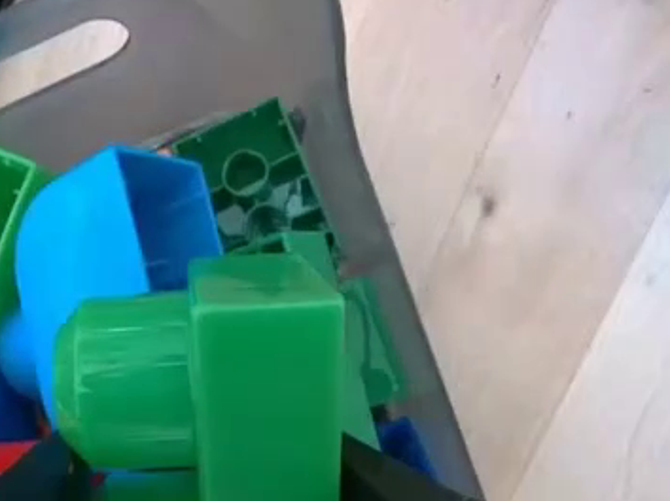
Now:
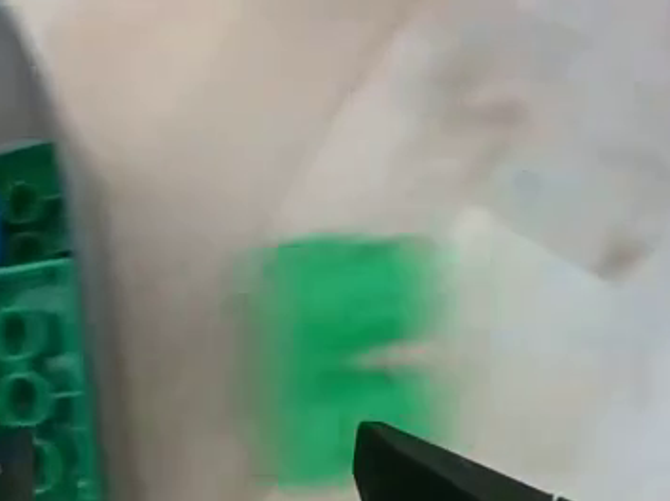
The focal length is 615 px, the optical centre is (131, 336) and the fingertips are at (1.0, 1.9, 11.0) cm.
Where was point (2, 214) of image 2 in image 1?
[220, 188]
